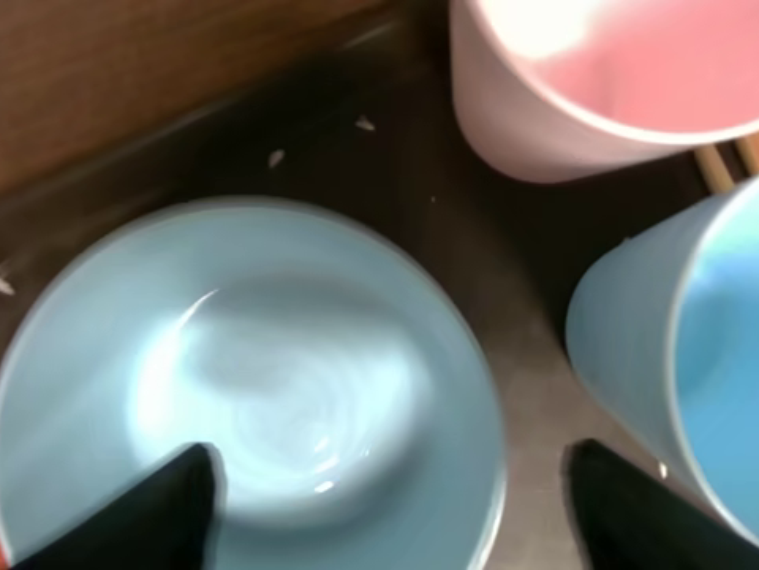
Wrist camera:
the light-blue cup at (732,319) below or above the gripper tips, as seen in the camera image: above
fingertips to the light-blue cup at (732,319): 12 centimeters
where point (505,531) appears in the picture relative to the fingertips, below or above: below
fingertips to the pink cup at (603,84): 14 centimeters
